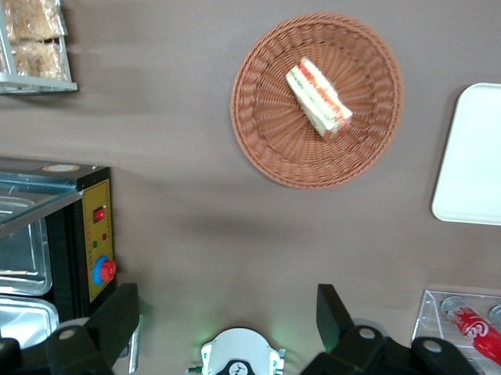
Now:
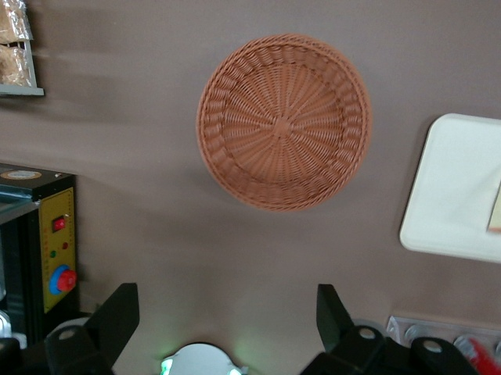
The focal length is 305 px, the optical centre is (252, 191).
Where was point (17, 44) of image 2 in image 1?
[52, 40]
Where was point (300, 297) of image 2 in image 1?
[336, 275]
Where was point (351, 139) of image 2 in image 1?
[383, 113]
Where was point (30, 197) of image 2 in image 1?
[74, 187]
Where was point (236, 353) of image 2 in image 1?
[273, 336]
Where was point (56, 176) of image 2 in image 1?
[93, 168]
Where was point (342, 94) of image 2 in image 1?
[372, 70]
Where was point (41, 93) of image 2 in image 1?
[75, 87]
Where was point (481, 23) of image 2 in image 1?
out of view
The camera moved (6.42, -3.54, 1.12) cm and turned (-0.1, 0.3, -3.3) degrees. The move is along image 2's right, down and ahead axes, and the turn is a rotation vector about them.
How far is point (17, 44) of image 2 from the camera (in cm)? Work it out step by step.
Same point in image 1: (52, 40)
Lens distortion: small
Without the rotation = (52, 40) rotated by (0.1, -0.3, 3.3) degrees = (59, 27)
Parallax in x = 59 - 17 = 42 px
Pixels from centre = 59 - 252 = -193 px
Depth = (focal length * move right - pixels from centre * move ahead) / parallax = (305 * 6.42 - (-193) * 1.12) / 42 = (1958.1 - (-216.16)) / 42 = 2174.26 / 42 = 51.8 cm
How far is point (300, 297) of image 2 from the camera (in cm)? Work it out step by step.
Same point in image 1: (336, 275)
Lens distortion: small
Without the rotation = (336, 275) rotated by (0.1, -0.3, 3.3) degrees = (329, 279)
Parallax in x = 329 - 300 = 29 px
Pixels from centre = 329 - 252 = 77 px
Depth = (focal length * move right - pixels from centre * move ahead) / parallax = (305 * 6.42 - 77 * 1.12) / 29 = (1958.1 - 86.24) / 29 = 1871.86 / 29 = 64.5 cm
